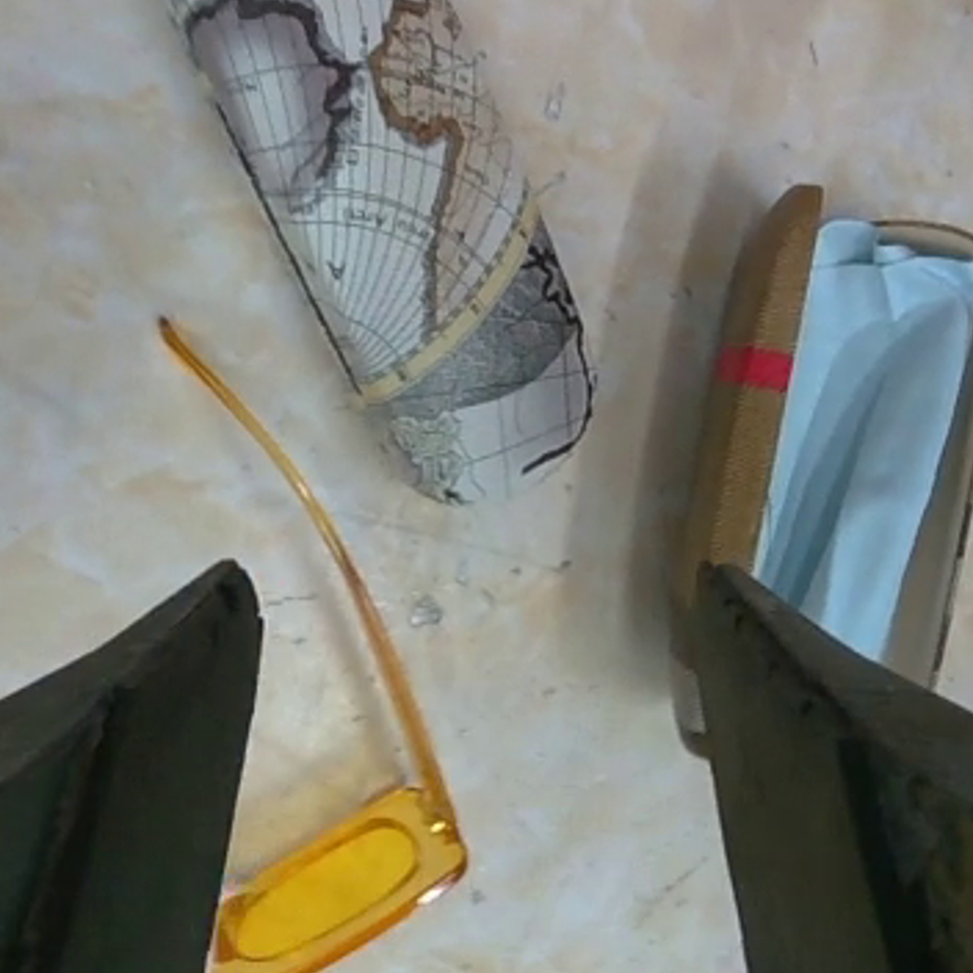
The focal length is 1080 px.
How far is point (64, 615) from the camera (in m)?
0.264
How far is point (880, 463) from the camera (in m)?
0.311
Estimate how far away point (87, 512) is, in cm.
26.3
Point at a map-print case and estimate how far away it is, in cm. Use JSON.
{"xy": [319, 23], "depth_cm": 23.3}
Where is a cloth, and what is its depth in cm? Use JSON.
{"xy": [888, 316], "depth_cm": 31.5}
